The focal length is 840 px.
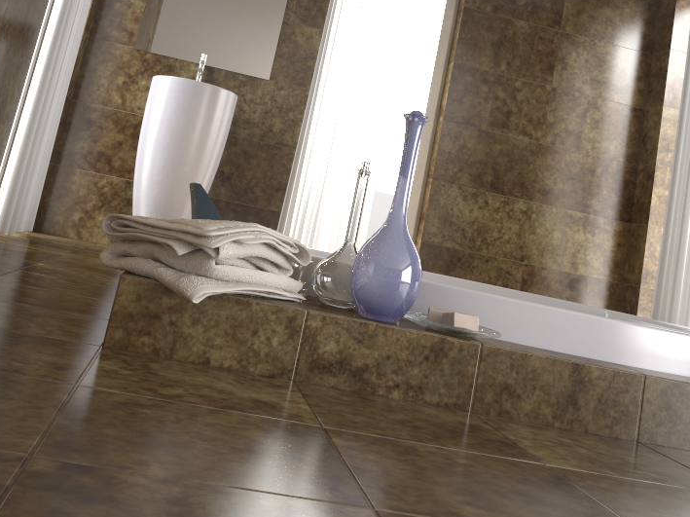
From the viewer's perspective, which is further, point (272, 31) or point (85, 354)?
point (272, 31)

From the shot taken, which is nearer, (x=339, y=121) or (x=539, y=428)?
(x=539, y=428)

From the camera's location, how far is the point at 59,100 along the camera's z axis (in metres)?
3.92

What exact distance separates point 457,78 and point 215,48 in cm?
144

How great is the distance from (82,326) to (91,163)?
121 inches

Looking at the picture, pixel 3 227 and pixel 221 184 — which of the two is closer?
pixel 3 227

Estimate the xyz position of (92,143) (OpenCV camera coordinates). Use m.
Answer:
(-1.37, -0.62, 4.56)

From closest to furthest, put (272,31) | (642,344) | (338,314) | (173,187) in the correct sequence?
(338,314), (642,344), (173,187), (272,31)

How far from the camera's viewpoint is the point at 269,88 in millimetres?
4713

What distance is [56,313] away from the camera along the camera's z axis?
1.77m

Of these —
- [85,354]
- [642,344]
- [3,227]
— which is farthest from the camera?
[3,227]

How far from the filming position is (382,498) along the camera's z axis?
0.96m

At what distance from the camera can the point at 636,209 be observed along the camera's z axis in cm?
509

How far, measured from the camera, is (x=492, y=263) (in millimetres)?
4997

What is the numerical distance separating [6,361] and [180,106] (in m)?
3.12

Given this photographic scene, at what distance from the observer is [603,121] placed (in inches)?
200

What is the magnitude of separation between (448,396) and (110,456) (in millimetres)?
837

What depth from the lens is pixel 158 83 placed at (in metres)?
4.26

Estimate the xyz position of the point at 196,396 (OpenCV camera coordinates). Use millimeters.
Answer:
(-210, 188, 1267)

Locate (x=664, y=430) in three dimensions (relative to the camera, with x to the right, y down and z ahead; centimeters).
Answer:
(61, 32, 171)

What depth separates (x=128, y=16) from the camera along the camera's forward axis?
4.55 meters

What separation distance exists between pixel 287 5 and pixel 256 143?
82 cm

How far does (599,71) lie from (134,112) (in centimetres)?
279
